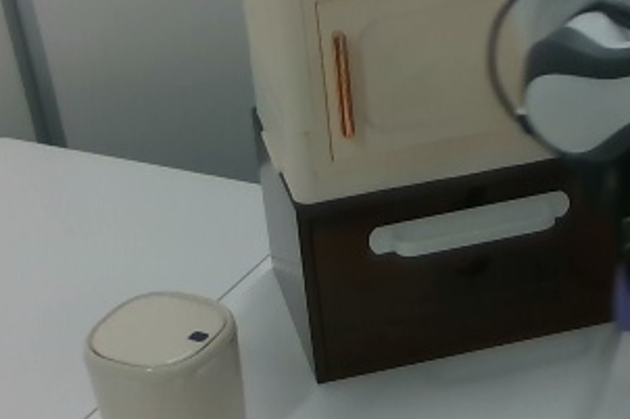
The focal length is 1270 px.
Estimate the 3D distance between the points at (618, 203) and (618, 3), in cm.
21.5
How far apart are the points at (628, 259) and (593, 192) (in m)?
0.07
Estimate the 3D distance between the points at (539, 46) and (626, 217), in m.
0.23
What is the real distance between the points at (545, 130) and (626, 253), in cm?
19.1
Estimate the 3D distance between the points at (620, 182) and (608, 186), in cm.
1.1
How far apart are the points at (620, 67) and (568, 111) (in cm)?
5.4
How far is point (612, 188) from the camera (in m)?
1.07
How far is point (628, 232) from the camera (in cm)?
108.4
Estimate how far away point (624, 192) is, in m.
1.07
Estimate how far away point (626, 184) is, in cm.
107.1
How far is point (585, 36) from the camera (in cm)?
89.6
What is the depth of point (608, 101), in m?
0.88
